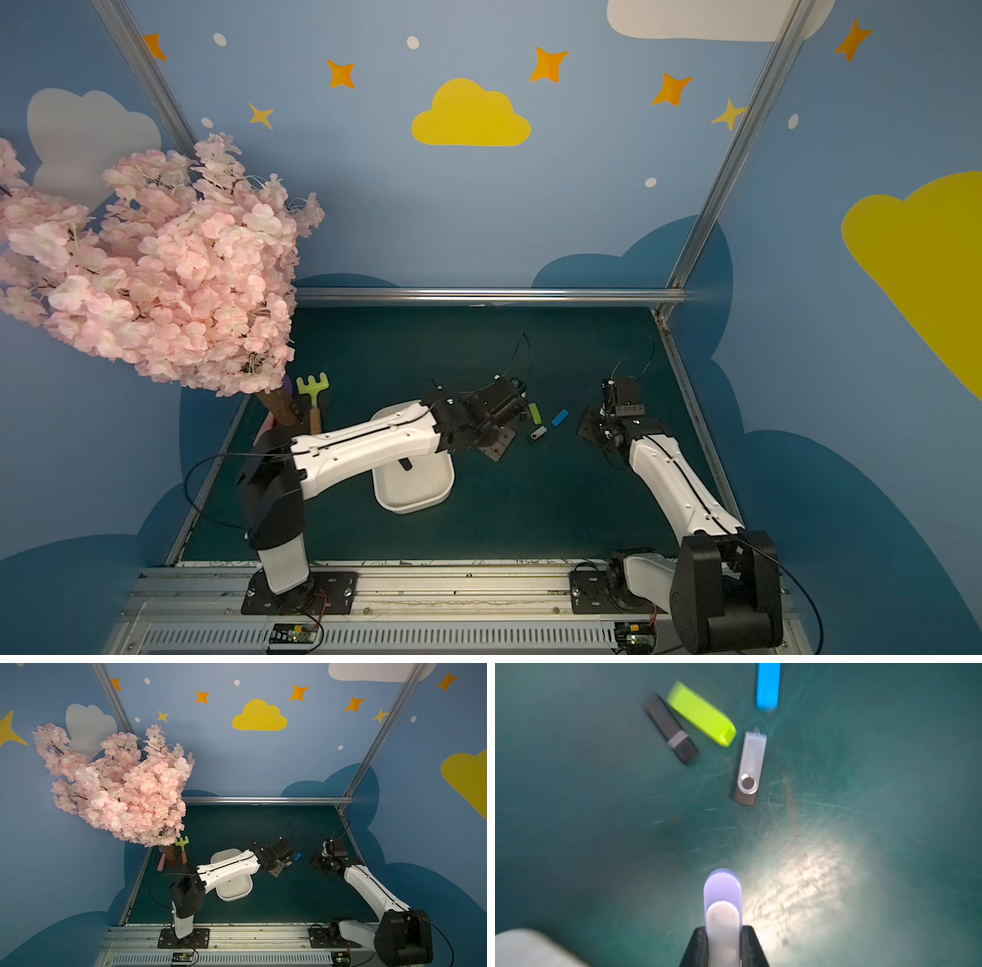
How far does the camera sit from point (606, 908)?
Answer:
0.166 meters.
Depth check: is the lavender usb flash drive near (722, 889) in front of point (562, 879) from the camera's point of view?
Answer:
Yes.
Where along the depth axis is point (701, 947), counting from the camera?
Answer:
0.073 meters from the camera.
